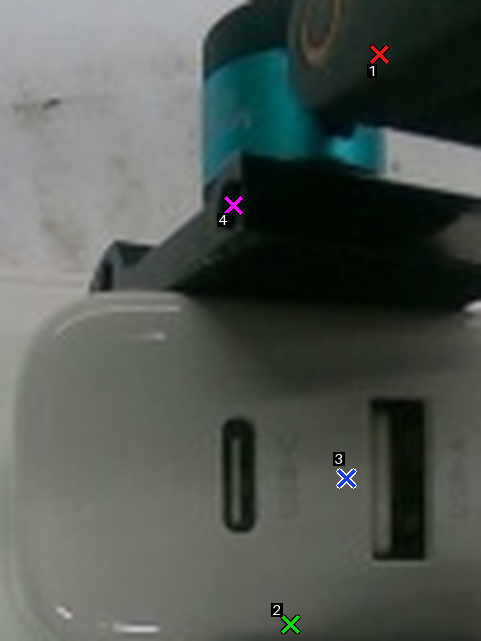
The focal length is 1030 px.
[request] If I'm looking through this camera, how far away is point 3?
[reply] 7.6 cm
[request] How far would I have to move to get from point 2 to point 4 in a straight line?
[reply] 3.1 cm
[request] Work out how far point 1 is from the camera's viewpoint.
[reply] 6.9 cm
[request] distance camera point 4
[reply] 7.8 cm
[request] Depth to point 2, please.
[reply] 7.4 cm
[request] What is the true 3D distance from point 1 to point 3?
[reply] 2.8 cm
